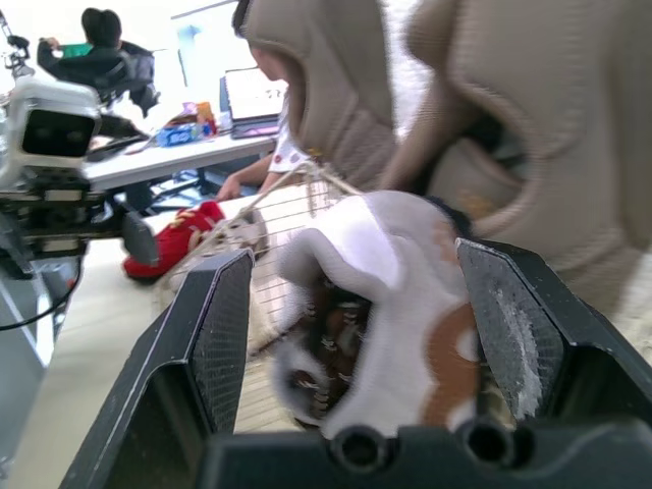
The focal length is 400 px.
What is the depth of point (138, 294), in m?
0.508
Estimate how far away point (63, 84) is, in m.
0.253
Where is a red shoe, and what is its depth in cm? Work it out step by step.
Position in the image: (181, 234)
Edge pixels: (133, 278), (216, 203)
Apparent span = √((216 − 133)² + (278 − 203)²) = 112 px
True span ≈ 16.0 cm
Depth = focal length × true span ÷ apparent span = 400 × 16.0 ÷ 112 = 57.1 cm
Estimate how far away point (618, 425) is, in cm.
5.2
